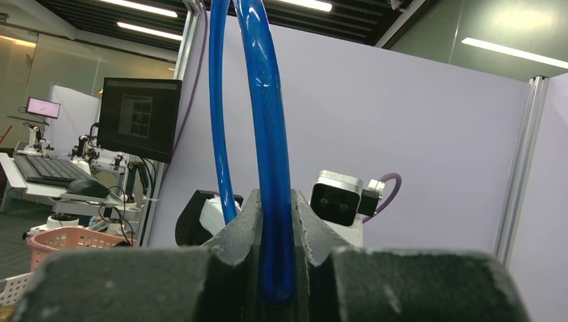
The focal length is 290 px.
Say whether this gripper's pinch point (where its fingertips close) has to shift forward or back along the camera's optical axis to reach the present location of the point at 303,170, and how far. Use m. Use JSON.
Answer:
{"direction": "forward", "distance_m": 0.693}

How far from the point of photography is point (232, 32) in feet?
2.77

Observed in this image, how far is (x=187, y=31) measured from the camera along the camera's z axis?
2.694ft

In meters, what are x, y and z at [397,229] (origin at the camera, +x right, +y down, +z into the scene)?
(0.336, 0.198, 0.843)

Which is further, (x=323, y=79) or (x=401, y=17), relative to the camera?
(x=401, y=17)

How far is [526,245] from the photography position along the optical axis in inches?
30.70

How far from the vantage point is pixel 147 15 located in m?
3.74

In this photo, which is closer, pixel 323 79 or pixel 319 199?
pixel 319 199

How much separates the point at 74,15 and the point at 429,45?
15.565ft

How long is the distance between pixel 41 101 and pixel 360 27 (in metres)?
4.06

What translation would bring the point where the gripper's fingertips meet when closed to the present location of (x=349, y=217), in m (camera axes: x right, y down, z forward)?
(0.063, 0.033, 0.115)

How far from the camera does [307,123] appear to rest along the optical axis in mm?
842

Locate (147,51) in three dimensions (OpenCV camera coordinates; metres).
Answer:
(-2.056, -1.667, 4.365)

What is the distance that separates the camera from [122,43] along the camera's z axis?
4.35 m

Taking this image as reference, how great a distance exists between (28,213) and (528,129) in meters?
4.52

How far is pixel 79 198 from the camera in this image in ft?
2.02

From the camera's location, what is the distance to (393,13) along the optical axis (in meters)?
2.51

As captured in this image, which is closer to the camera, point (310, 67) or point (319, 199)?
point (319, 199)

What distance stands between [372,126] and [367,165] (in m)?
0.11

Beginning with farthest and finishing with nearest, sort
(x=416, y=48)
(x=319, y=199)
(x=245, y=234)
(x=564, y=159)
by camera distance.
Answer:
(x=416, y=48) > (x=564, y=159) > (x=319, y=199) > (x=245, y=234)

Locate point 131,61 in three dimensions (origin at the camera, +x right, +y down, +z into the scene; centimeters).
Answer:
(-228.8, -152.4, 435.9)

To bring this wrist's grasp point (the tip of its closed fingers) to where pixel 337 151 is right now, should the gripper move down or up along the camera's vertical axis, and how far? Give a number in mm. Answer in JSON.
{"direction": "up", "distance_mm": 48}

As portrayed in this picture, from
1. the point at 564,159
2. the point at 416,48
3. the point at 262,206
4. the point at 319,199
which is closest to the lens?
the point at 262,206

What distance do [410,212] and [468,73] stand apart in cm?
44.1

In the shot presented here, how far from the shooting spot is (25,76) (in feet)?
13.97

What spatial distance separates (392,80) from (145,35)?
14.541ft

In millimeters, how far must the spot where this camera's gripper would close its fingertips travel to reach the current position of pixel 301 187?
697
